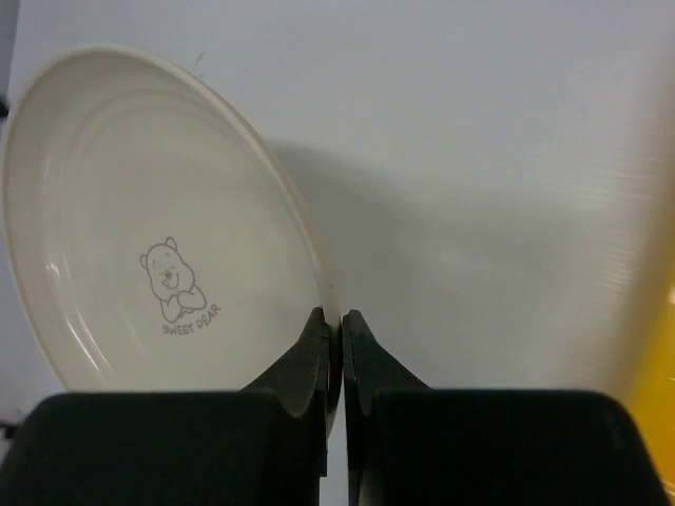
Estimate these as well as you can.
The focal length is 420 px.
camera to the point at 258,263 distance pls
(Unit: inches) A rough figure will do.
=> 6 in
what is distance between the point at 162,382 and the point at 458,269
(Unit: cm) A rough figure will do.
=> 18 cm
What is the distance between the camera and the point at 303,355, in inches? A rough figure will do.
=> 4 in
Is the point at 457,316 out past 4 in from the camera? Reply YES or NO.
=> YES
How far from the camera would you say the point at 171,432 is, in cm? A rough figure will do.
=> 3 cm
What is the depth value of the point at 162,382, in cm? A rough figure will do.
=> 19 cm
